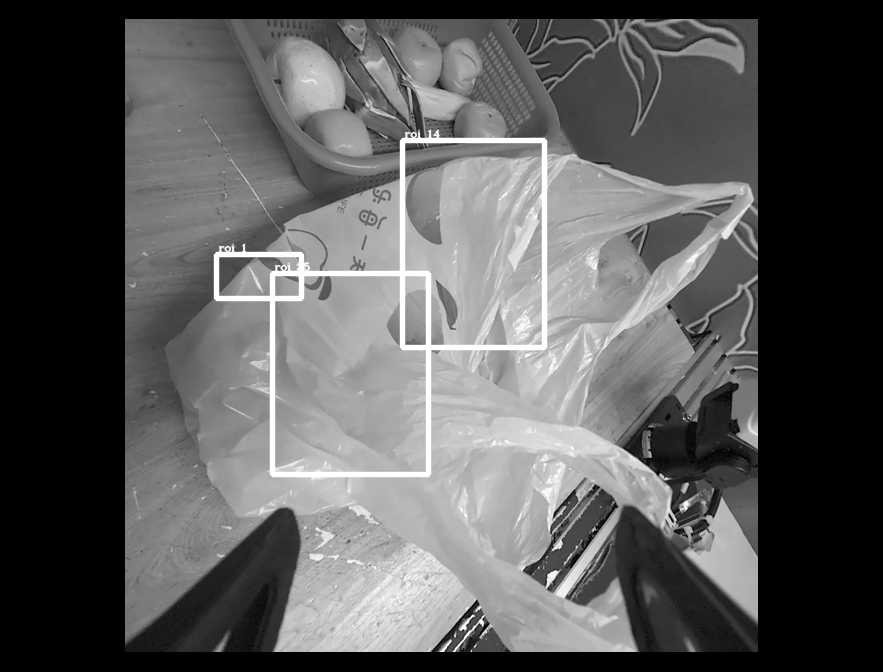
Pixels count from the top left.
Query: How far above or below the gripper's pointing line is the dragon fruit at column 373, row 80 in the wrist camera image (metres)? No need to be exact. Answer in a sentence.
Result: Moving 0.14 metres up aligns it.
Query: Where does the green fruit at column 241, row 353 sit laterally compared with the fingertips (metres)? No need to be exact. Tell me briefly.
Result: About 0.14 metres left, I think.
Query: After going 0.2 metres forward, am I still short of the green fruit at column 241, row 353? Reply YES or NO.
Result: NO
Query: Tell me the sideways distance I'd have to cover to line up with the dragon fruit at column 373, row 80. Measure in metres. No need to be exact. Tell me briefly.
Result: Roughly 0.09 metres left.
